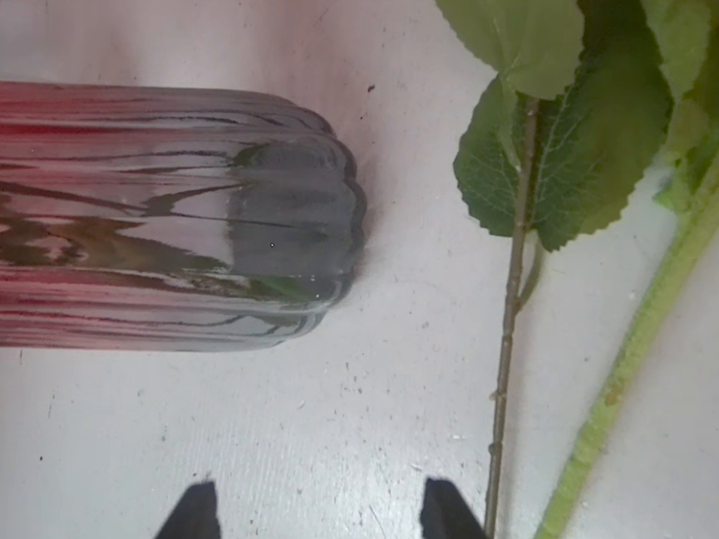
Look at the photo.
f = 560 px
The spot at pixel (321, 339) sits 0.266 metres from the camera.
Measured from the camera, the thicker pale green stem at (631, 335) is 0.189 metres away.
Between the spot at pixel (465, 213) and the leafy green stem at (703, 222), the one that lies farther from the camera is the spot at pixel (465, 213).
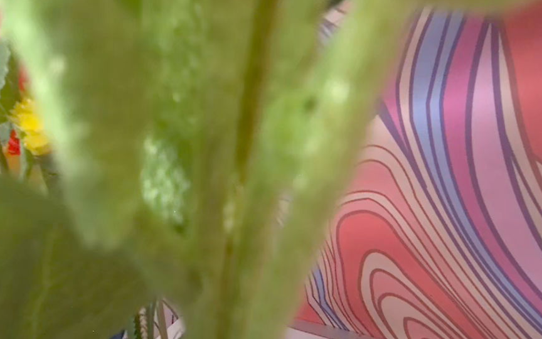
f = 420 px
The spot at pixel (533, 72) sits 0.346 metres from the camera.
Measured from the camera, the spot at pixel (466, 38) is 0.367 metres away.
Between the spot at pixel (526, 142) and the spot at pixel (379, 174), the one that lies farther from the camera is the spot at pixel (379, 174).
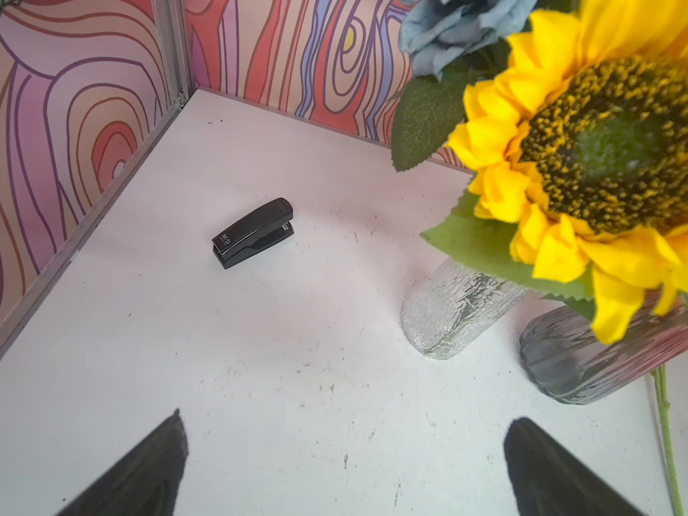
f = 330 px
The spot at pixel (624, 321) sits 0.088 metres from the camera.
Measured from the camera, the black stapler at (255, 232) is 0.381 metres away.
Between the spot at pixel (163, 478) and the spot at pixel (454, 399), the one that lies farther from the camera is the spot at pixel (454, 399).
